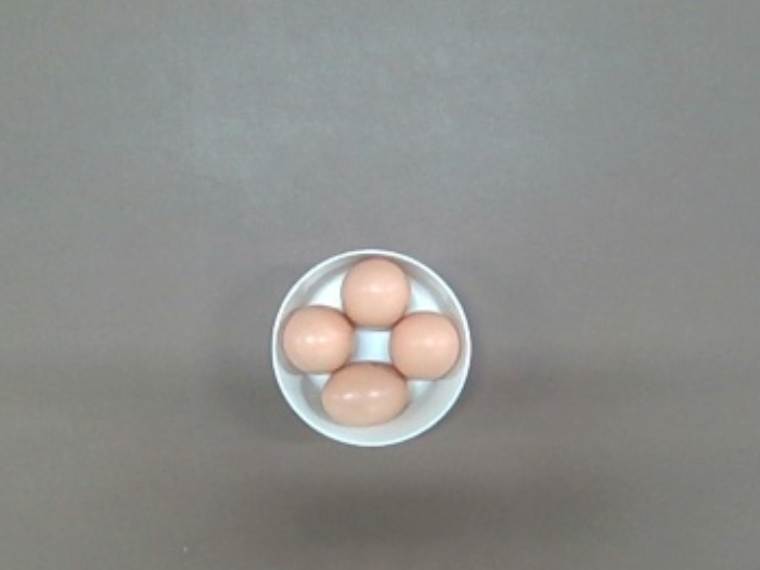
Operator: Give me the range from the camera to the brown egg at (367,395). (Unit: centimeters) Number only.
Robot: 51.2
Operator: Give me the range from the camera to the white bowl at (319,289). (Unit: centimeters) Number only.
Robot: 53.1
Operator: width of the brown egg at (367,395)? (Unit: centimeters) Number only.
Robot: 5.2
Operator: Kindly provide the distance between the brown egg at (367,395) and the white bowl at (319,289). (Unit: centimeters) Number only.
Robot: 7.6
